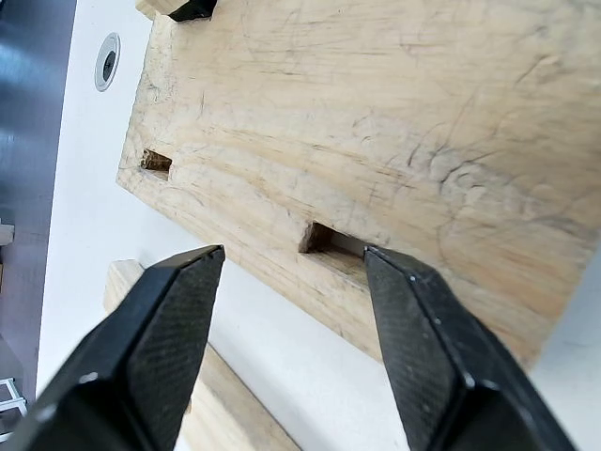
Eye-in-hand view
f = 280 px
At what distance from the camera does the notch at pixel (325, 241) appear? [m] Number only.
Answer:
0.116
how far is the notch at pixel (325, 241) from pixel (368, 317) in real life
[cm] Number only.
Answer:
3.4
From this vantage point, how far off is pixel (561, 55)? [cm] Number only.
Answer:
6.4
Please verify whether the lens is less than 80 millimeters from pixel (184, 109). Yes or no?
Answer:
No
